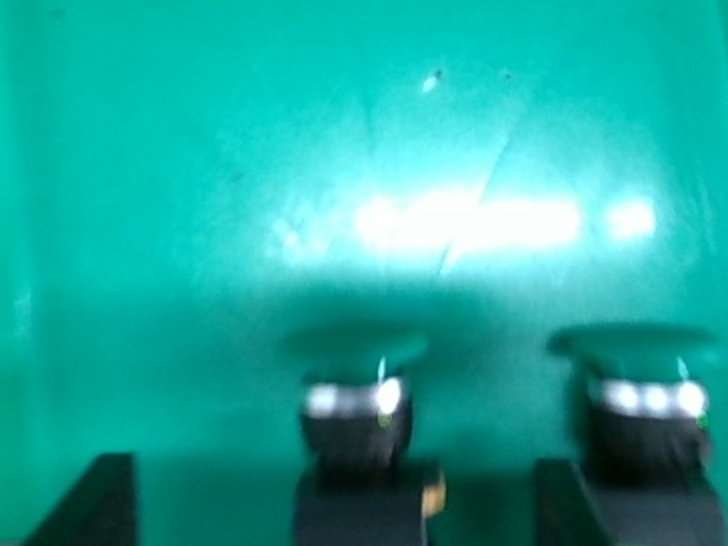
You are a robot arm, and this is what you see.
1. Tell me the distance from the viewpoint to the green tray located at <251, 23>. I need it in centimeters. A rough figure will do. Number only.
22
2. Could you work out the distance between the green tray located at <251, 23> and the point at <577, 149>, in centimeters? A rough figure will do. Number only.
10
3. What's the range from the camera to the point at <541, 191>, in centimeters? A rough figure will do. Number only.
22
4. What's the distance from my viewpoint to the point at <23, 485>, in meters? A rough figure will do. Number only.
0.22
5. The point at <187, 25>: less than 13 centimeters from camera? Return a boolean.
False
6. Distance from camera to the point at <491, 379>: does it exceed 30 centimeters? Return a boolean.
False
